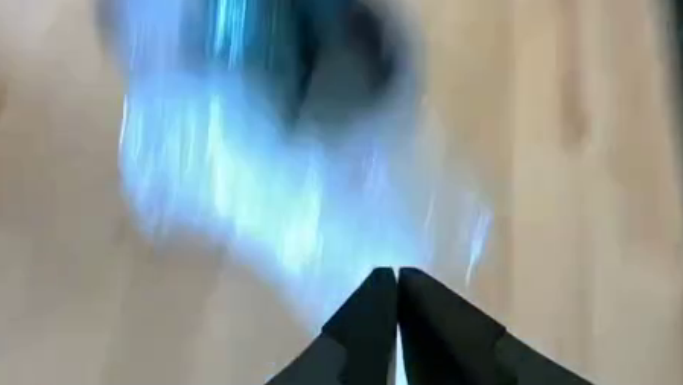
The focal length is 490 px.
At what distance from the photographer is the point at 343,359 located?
64 millimetres

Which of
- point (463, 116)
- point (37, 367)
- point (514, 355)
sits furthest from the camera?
point (463, 116)

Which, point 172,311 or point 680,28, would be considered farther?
point 680,28

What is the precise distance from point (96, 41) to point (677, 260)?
0.34 m

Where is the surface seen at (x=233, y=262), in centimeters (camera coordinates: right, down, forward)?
(-5.2, 3.4, 23.9)

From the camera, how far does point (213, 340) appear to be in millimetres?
225

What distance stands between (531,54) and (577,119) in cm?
5.0

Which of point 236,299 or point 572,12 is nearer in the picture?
point 236,299

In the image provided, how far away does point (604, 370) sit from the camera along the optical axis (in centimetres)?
24.2

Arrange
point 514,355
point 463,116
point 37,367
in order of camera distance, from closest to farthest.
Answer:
point 514,355, point 37,367, point 463,116

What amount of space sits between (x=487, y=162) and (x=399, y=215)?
62 millimetres

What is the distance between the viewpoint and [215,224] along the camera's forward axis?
245mm

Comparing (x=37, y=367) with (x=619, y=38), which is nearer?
(x=37, y=367)

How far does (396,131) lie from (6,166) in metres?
0.20

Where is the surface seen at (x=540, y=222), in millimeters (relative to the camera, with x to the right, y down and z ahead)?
(109, 17, 265)

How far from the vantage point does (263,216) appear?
24.9cm

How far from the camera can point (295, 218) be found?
25.0 centimetres

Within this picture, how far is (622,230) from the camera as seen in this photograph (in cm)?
26.7

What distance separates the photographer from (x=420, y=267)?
0.816ft

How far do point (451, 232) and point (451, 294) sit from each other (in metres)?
0.17

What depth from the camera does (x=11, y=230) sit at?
233mm

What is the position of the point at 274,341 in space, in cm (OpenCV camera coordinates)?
(-3.1, 6.9, 22.8)

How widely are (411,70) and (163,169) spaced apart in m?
0.15
